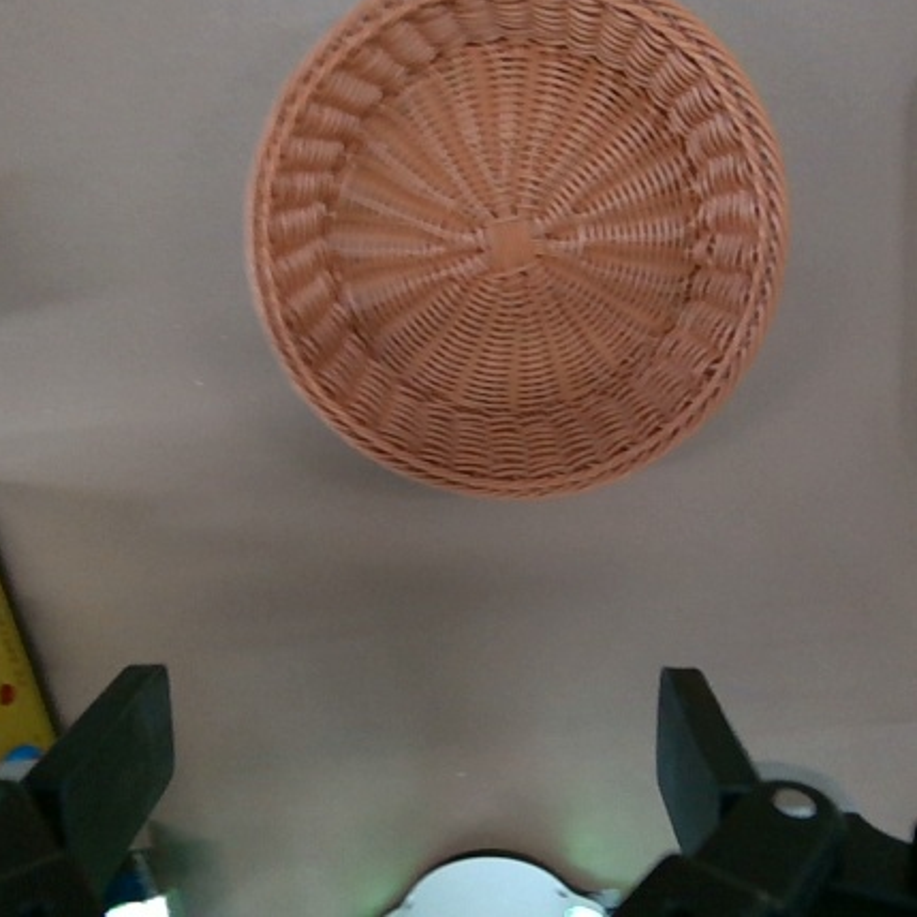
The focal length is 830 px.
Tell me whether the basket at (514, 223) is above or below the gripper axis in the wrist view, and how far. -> Around 10.9 centimetres up, I think.
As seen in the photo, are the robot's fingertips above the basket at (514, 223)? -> No.
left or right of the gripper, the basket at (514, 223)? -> Right.
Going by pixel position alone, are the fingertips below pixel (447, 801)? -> No.
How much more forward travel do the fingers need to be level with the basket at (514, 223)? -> Looks like 34.5 centimetres.
